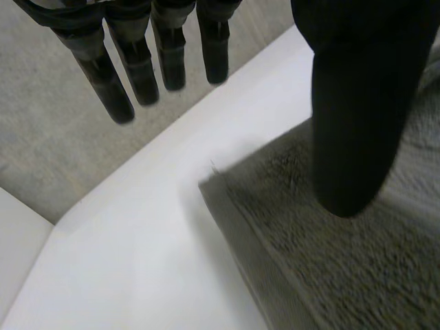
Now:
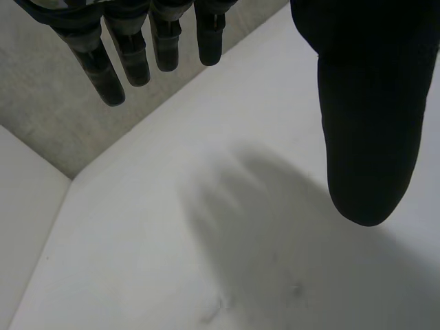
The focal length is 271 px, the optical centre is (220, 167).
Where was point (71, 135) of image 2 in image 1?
[54, 171]
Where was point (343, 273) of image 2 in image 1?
out of view
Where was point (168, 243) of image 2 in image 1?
out of view
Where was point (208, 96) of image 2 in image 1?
[220, 125]
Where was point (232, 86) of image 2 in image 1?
[254, 113]
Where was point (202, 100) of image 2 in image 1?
[212, 129]
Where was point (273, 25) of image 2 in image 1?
[296, 36]
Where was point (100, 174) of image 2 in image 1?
[83, 224]
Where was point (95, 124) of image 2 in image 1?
[83, 156]
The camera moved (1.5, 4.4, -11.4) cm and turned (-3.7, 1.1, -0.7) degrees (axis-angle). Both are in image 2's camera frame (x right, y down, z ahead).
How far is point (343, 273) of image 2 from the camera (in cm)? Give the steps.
Match in image 1: out of view, so can't triangulate
Estimated depth ≈ 13.2 cm
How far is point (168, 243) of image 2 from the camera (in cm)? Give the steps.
Match in image 1: out of view, so can't triangulate
Estimated depth ≈ 23.2 cm
